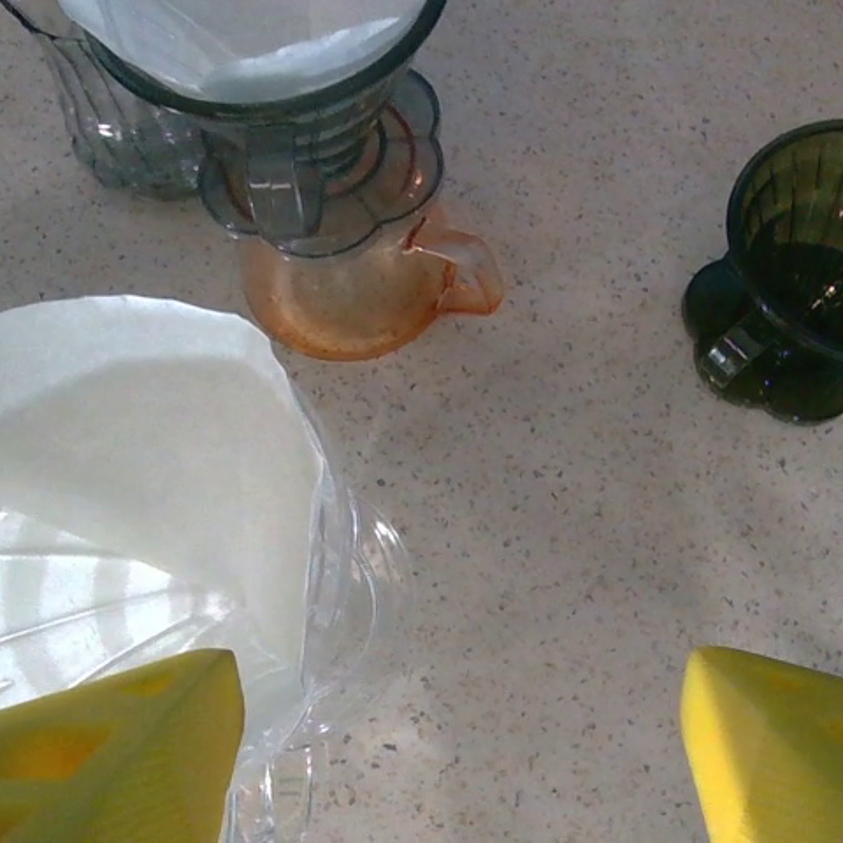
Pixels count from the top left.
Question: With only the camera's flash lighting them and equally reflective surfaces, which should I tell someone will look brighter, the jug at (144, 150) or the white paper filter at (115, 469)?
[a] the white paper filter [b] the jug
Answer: [a]

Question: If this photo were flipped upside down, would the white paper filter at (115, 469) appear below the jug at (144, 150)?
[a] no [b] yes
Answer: [a]

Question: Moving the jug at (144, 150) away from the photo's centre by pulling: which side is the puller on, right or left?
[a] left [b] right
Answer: [a]

